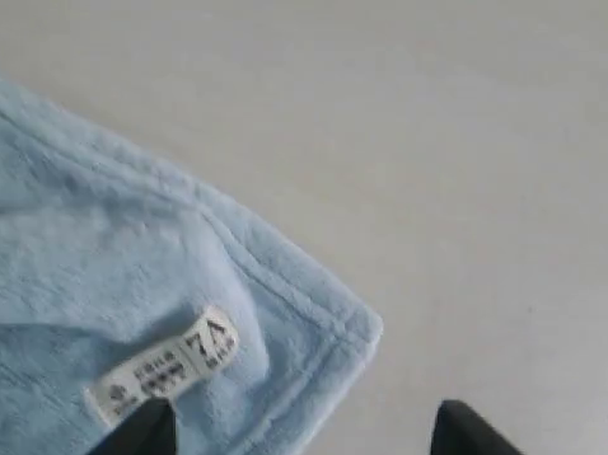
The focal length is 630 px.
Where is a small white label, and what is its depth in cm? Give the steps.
Pixel: (168, 367)
Edges: (100, 412), (233, 326)
Apparent span = √((233 − 100)² + (412 − 326)²) = 158 px
Actual span ≈ 5.7 cm
Distance = focal length × actual span ÷ apparent span = 630 × 5.7 ÷ 158 = 22.7 cm
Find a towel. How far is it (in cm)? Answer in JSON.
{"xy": [87, 280], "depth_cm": 22.7}
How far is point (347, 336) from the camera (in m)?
0.267
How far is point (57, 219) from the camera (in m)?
0.227
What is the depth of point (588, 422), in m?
0.321
